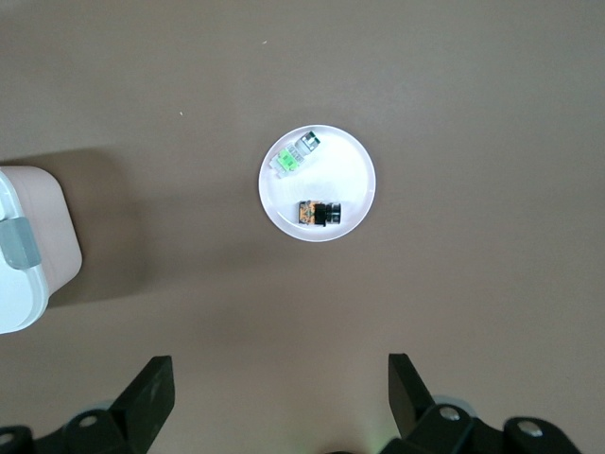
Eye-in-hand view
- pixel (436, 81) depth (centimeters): 56
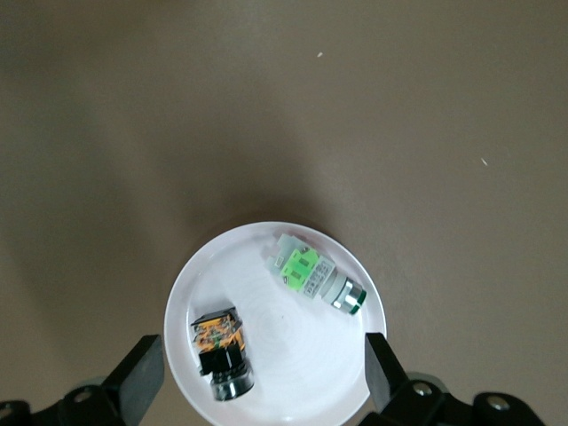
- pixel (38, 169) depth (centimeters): 31
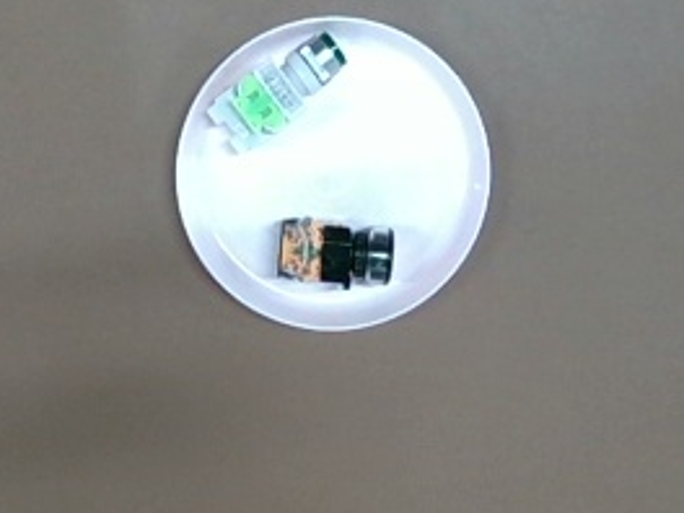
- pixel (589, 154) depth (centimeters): 62
